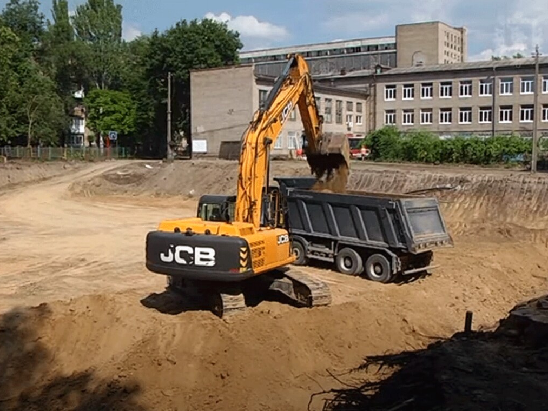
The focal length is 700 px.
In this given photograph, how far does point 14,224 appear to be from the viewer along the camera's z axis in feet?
94.5

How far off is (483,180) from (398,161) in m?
20.7

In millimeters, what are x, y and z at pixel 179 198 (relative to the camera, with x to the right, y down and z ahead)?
(-5106, -394, 37929)

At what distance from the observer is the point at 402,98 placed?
6691 cm

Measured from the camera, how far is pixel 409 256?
1693 cm

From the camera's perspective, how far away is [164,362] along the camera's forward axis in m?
11.0

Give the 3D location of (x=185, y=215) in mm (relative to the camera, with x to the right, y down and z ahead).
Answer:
(-4051, 460, 32312)

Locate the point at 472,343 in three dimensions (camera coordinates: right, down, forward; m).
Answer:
(2.73, 1.89, 9.71)

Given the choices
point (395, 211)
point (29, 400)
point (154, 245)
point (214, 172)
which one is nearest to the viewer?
point (29, 400)

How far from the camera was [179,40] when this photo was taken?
210 feet

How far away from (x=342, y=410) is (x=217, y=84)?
5064cm

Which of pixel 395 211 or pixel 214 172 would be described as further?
pixel 214 172

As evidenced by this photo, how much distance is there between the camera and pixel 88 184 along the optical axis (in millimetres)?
41195

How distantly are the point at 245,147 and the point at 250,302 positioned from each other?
9.88ft

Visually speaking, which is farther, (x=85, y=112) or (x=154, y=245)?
(x=85, y=112)

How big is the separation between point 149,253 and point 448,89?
56.2 metres

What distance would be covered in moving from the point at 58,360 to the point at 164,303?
10.4 ft

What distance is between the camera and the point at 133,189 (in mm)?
40904

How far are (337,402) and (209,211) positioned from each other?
21.4ft

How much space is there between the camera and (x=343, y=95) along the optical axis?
210 ft

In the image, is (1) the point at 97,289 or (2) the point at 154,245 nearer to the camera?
(2) the point at 154,245

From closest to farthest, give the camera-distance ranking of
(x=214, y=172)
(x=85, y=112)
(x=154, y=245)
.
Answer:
(x=154, y=245)
(x=214, y=172)
(x=85, y=112)

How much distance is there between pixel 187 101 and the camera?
209 ft
